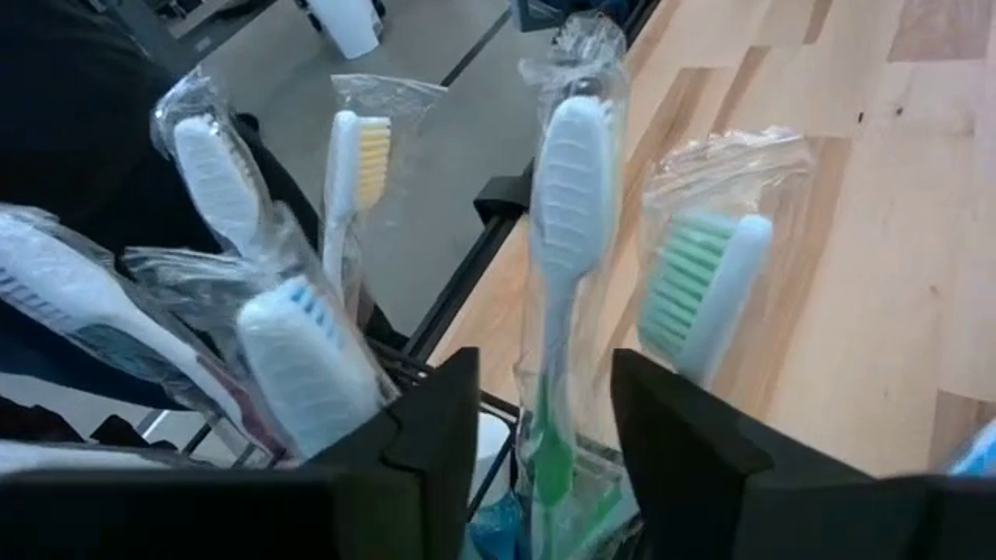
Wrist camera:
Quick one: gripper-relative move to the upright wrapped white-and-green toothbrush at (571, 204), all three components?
Right: 0.3 cm, up: 3.6 cm, back: 0.2 cm
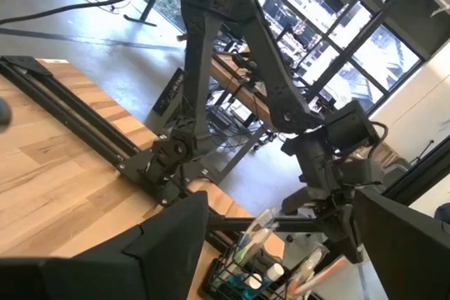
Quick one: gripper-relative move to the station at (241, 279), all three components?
Left: 4.2 cm, down: 29.6 cm, forward: 25.1 cm
